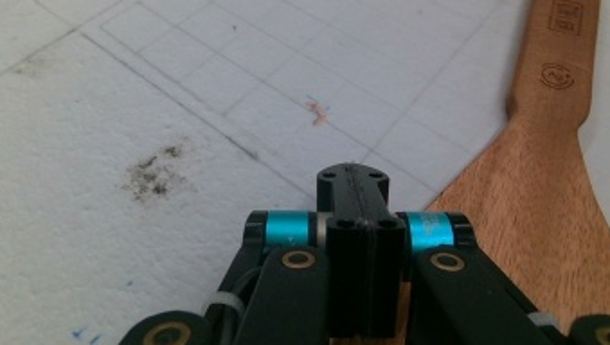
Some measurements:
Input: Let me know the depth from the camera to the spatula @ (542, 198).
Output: In this image, the depth of the spatula @ (542, 198) is roughly 0.112 m.
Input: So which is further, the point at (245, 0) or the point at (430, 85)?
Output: Of the point at (245, 0) and the point at (430, 85), the more distant from the viewpoint is the point at (245, 0).
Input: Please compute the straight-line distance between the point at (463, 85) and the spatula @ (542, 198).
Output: As the crow flies, the point at (463, 85) to the spatula @ (542, 198) is 0.048 m.
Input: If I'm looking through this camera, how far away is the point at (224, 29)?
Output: Looking through the camera, the point at (224, 29) is about 0.153 m away.
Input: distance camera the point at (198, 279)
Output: From the lens, the point at (198, 279) is about 0.102 m away.
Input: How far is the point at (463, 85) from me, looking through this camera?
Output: The distance from the camera to the point at (463, 85) is 0.138 m.
